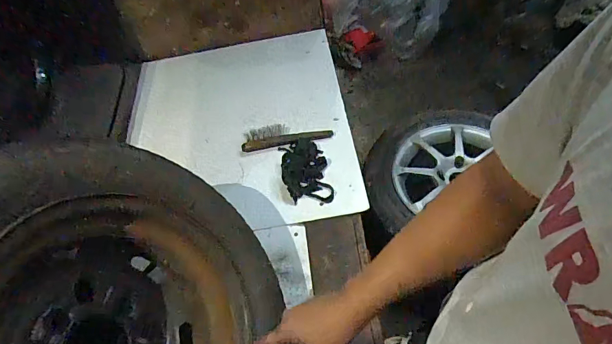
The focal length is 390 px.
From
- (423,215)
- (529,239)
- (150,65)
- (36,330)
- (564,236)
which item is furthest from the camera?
(150,65)

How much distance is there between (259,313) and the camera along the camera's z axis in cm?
62.5

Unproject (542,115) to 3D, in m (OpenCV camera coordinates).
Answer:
(0.183, -0.044, 0.305)

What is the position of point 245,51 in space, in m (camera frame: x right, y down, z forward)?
(-0.169, -0.338, 1.105)

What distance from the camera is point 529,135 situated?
12.57 inches

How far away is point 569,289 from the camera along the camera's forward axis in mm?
208

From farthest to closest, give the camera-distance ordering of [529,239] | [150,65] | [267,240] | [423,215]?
[150,65] → [267,240] → [423,215] → [529,239]

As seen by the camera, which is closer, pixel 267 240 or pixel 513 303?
pixel 513 303

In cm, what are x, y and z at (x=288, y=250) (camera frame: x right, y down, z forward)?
(-3.4, 15.1, 75.5)

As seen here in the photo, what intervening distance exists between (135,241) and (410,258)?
1.275ft

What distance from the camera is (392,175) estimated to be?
1.179 meters

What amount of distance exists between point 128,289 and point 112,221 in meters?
0.098

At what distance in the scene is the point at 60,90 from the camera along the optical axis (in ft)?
2.763

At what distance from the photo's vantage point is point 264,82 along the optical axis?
1.074m

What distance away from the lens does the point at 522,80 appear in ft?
4.305

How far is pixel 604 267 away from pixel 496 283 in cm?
10.7

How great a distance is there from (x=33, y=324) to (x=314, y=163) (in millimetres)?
553

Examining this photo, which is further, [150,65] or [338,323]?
[150,65]

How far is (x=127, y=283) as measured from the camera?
55.7cm

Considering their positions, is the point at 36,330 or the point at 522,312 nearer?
the point at 522,312

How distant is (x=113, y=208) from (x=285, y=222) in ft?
1.107

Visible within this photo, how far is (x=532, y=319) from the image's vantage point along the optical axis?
0.803 feet

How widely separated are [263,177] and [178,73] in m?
0.435
